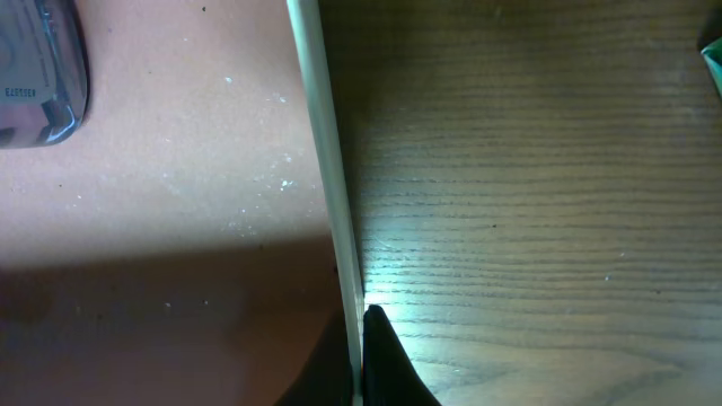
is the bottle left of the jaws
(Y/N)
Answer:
Y.
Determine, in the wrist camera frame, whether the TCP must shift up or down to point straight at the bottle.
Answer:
up
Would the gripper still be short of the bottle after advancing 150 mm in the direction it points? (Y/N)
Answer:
N.
